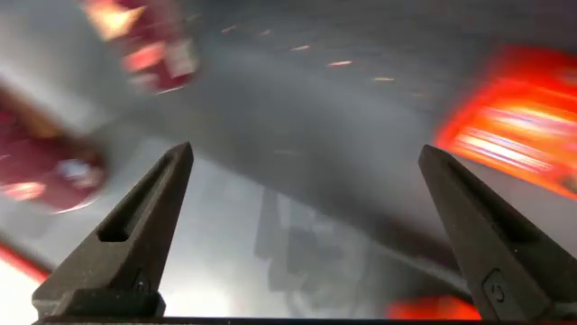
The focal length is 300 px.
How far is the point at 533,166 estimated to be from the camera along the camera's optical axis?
26.7 cm

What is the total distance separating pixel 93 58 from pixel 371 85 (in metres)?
0.349

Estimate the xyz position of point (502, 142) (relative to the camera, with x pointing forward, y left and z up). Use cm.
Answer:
(27.0, -20.0, 1.8)

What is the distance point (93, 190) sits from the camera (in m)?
0.271

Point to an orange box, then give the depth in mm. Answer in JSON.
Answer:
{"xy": [514, 126], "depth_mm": 258}

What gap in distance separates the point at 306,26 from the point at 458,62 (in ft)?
0.661

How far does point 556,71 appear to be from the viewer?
0.256 metres

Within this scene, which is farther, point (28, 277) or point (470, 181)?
point (28, 277)

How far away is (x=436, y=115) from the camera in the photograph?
0.335 metres

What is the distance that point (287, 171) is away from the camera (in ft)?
0.993

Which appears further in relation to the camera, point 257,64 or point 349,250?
point 257,64

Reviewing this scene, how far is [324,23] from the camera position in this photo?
1.310 ft

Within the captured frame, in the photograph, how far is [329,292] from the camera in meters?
0.249

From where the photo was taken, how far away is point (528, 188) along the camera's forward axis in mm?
299

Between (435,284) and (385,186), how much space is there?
0.097 metres

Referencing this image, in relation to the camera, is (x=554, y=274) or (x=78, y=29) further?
(x=78, y=29)

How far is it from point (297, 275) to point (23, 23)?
485mm

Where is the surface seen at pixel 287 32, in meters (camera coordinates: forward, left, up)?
(0.394, -0.001, 0.173)
